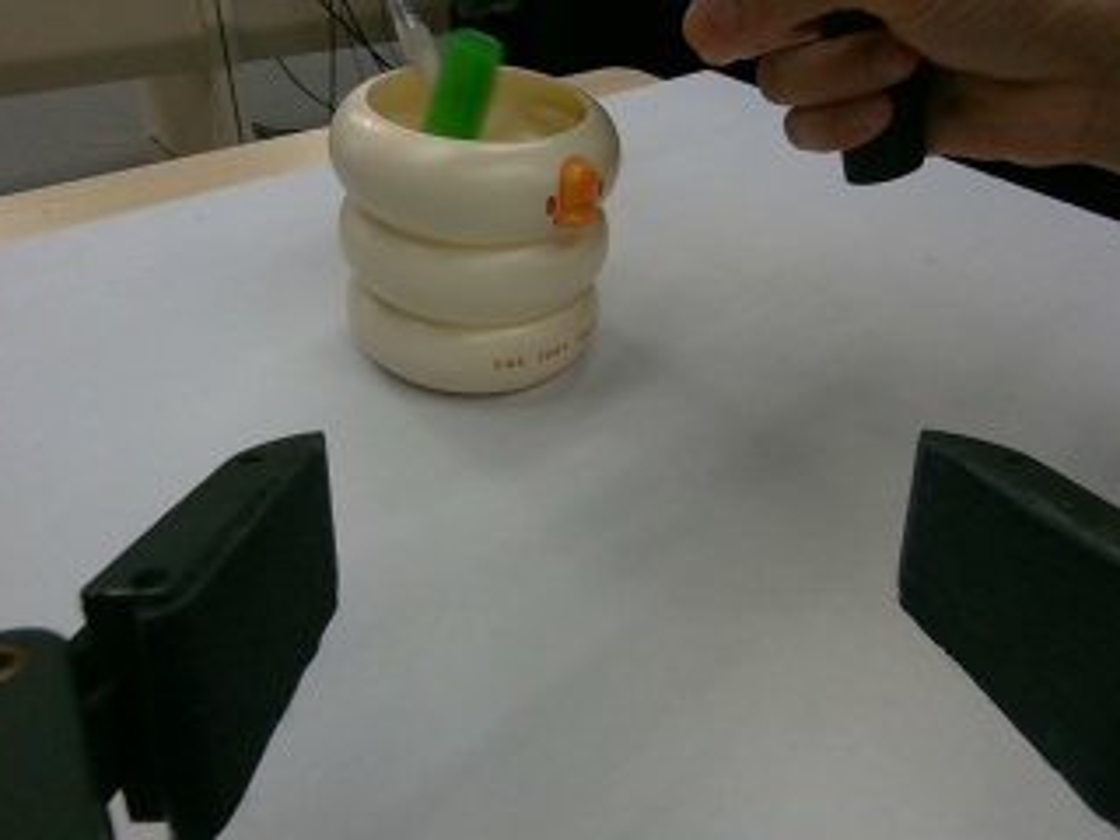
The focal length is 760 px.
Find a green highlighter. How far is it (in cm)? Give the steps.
Position in the image: (470, 50)
Edge pixels: (438, 77), (492, 93)
Span in the image = sqrt((492 - 438)**2 + (93 - 77)**2) = 56 px
Physical span ~ 1.9 cm
Depth = focal length * physical span / span in the image = 760 * 1.9 / 56 = 25.8 cm
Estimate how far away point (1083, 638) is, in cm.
7.3
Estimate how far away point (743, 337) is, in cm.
35.1
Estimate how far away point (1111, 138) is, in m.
0.217
